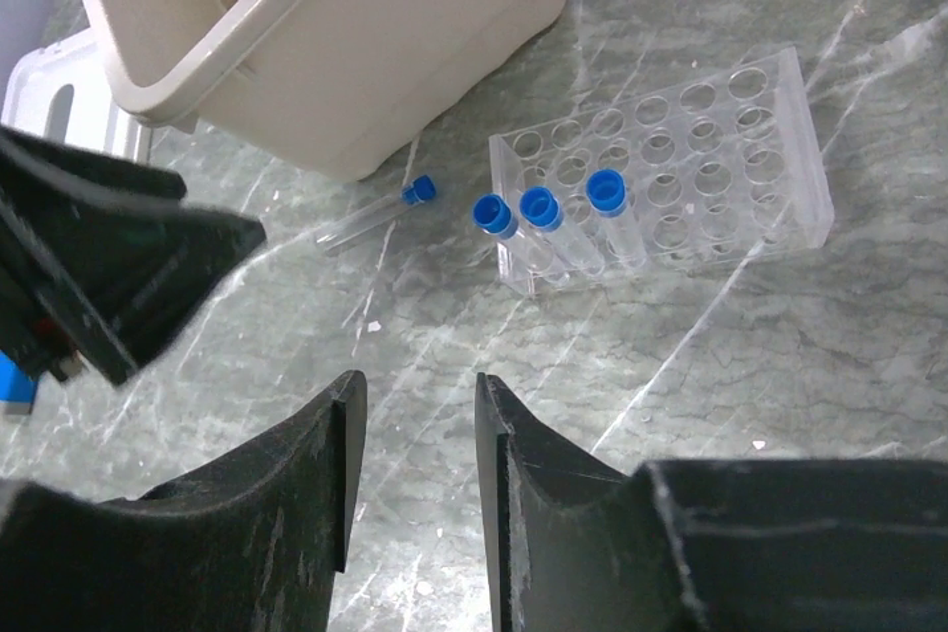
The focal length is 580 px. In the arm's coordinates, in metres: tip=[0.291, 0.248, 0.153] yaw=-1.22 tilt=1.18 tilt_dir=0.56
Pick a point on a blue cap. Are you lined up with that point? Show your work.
Blue cap: at (606, 186)
Going straight down, the gripper lands at: (568, 423)
Error right in the image ≈ 0.040 m
Error up in the image ≈ 0.075 m
Image right, in the arm's axes = (cos(yaw), sin(yaw)) = (cos(-1.22), sin(-1.22)) = (0.344, -0.939)
Image up, in the arm's axes = (-sin(yaw), cos(yaw)) = (0.939, 0.344)
Move = error right · image right + error up · image up = 0.040 · (0.344, -0.939) + 0.075 · (0.939, 0.344) = (0.084, -0.012) m
Target = tip + move = (0.291, 0.248) + (0.084, -0.012) = (0.375, 0.236) m
Distance to move = √(0.084² + (-0.012)²) = 0.085 m
Lined up (within 0.02 m)? 0.085 ≥ 0.02, so no
